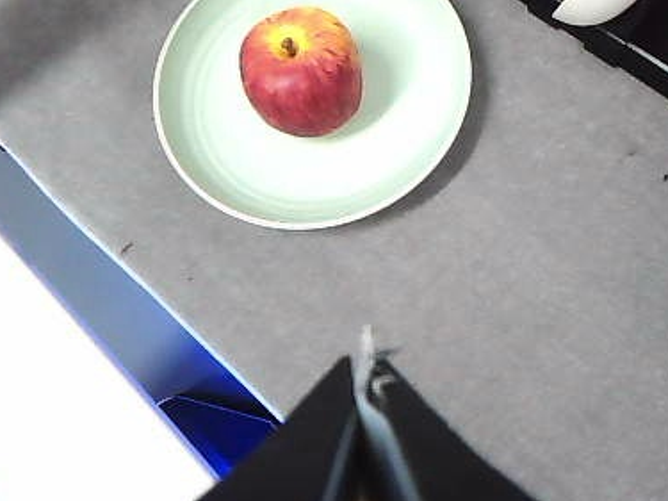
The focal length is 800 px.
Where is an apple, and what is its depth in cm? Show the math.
Pixel: (301, 72)
Opposite edges: (301, 8), (301, 136)
Apparent size = 136 - 8 = 128 px
Actual size ~ 7.4 cm
Distance from the camera = focal length * actual size / apparent size = 800 * 7.4 / 128 = 46.2 cm
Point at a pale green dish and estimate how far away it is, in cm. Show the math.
Pixel: (269, 179)
Opposite edges: (155, 86), (469, 86)
Apparent size = 469 - 155 = 314 px
Actual size ~ 19.7 cm
Distance from the camera = focal length * actual size / apparent size = 800 * 19.7 / 314 = 50.2 cm
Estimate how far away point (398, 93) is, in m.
0.509
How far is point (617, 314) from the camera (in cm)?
45.4
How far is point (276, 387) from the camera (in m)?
0.461
